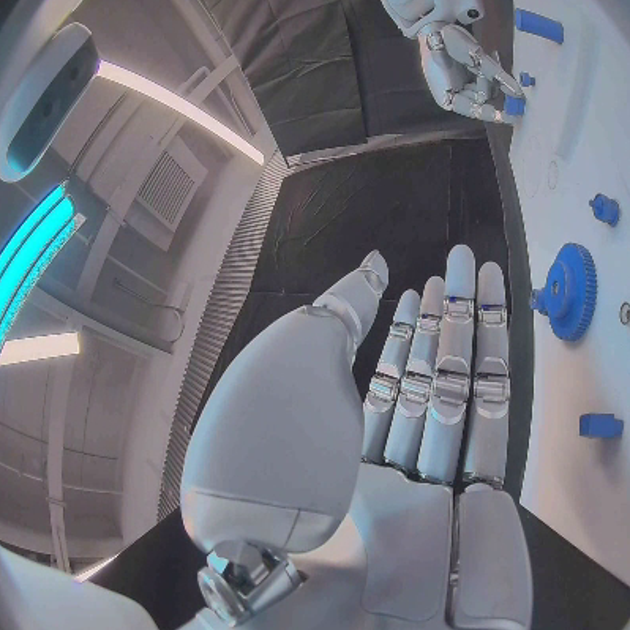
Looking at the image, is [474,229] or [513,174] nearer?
[513,174]

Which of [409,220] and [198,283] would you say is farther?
[198,283]

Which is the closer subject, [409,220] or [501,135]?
[501,135]

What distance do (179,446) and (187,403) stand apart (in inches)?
9.61

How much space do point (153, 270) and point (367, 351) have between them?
185.9 cm

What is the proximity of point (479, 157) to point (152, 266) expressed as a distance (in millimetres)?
2335

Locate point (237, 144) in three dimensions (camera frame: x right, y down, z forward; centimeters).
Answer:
(-62.4, -107.1, 145.3)

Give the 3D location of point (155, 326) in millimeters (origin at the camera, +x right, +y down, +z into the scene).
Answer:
(-1395, 46, 1595)

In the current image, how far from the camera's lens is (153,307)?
1.62 m

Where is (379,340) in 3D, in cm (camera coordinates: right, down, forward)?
(22.8, 7.0, 72.8)

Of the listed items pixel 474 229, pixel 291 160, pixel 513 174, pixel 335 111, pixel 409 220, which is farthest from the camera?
pixel 291 160

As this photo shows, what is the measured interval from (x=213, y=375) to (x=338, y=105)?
4.622ft

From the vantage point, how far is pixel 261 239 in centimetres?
136.2

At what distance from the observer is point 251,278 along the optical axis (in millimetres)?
1280

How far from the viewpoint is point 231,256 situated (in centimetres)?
151.8

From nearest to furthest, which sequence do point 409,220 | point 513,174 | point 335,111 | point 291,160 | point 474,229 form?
point 513,174
point 474,229
point 409,220
point 335,111
point 291,160

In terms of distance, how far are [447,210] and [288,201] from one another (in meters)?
0.95

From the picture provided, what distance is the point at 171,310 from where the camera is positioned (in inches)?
62.79

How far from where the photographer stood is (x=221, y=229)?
1.71 metres

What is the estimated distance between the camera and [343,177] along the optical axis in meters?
1.11

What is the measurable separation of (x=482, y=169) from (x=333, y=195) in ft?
2.45

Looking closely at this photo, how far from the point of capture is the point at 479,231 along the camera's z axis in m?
0.62

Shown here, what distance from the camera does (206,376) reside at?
4.051 ft
